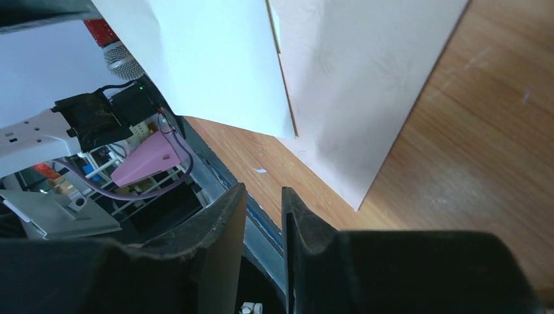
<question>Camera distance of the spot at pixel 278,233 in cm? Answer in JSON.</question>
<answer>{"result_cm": 38.2}</answer>
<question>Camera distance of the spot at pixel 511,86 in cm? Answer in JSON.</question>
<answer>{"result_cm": 6.4}</answer>
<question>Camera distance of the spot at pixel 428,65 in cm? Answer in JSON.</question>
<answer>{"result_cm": 7.7}</answer>
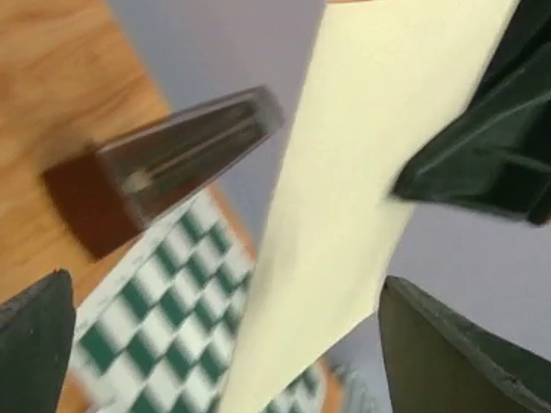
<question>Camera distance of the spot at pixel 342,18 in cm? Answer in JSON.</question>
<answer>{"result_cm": 14.2}</answer>
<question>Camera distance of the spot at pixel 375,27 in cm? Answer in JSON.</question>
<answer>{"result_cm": 15.4}</answer>
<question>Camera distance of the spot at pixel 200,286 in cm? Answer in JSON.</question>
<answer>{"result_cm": 69.1}</answer>
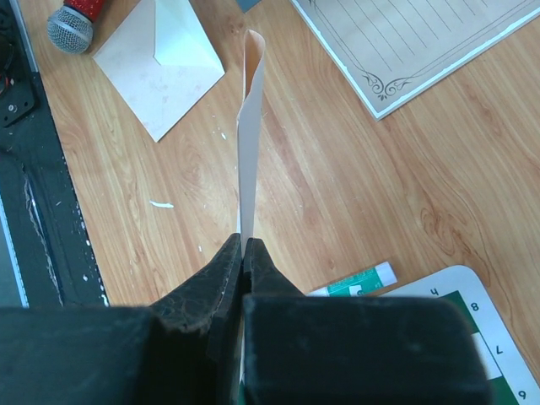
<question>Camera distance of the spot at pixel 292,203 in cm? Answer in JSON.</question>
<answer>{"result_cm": 36.7}</answer>
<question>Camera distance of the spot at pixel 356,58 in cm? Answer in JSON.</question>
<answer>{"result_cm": 35.4}</answer>
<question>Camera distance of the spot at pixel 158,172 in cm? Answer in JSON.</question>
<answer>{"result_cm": 41.8}</answer>
